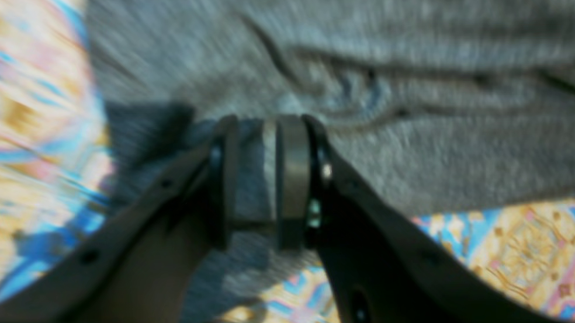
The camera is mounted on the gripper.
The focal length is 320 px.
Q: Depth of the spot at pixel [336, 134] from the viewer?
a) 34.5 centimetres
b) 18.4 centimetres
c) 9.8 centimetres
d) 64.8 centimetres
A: b
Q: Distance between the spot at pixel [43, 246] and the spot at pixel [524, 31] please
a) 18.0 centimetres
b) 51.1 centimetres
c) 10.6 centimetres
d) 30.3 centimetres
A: d
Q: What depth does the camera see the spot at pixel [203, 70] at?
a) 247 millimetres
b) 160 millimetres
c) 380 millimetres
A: b
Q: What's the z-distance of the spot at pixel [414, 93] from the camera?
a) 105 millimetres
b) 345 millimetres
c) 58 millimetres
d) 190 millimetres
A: d
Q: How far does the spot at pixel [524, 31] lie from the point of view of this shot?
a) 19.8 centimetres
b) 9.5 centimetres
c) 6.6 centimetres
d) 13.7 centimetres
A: a
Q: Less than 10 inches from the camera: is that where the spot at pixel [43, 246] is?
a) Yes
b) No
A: a
